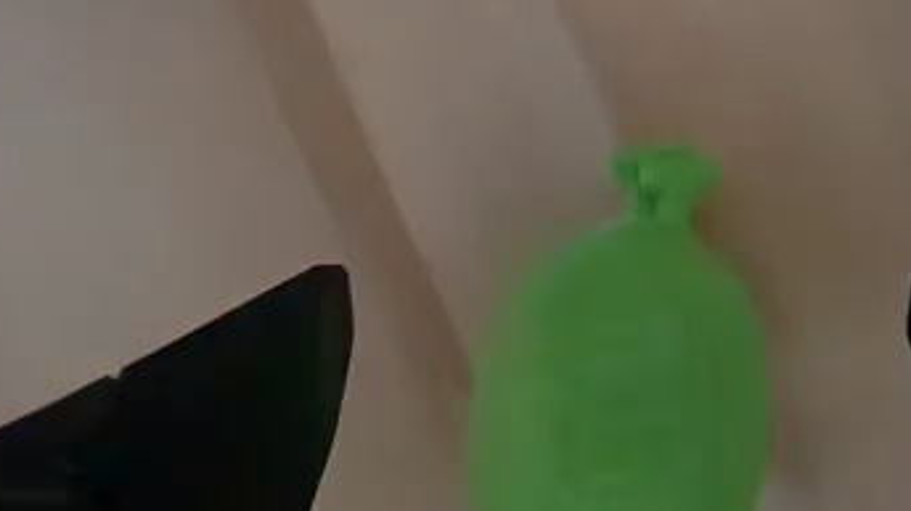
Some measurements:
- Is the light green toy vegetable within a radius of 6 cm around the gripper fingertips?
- Yes
